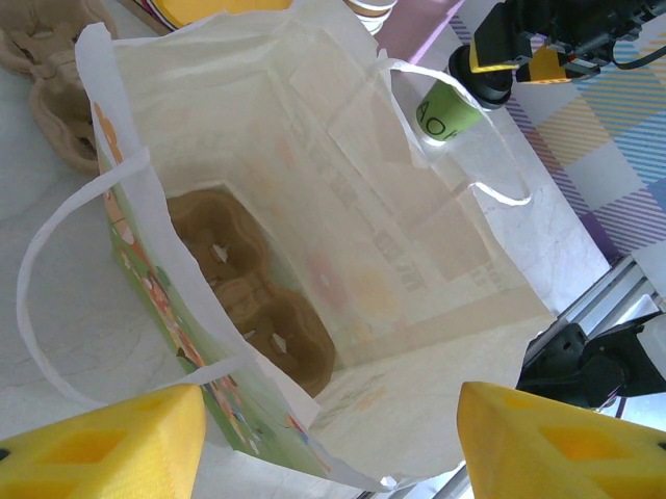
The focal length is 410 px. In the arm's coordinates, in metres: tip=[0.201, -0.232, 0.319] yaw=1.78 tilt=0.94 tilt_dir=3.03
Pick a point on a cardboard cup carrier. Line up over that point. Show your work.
Cardboard cup carrier: at (250, 301)
Spot straight below the gripper: (189, 425)
Gap right in the picture ≈ 0.035 m
Gap up in the picture ≈ 0.100 m
Picture right, in the arm's axes = (cos(yaw), sin(yaw)) = (cos(1.78), sin(1.78)) = (-0.208, 0.978)
Picture up, in the arm's axes = (-sin(yaw), cos(yaw)) = (-0.978, -0.208)
Move = gap right × picture right + gap up × picture up = 0.035 × (-0.208, 0.978) + 0.100 × (-0.978, -0.208) = (-0.105, 0.013) m
Goal = tip + move = (0.201, -0.232) + (-0.105, 0.013) = (0.096, -0.219) m
Distance to move = √((-0.105)² + 0.013²) = 0.106 m
Lined up to begin with (within 0.02 m)? 0.106 ≥ 0.02, so no
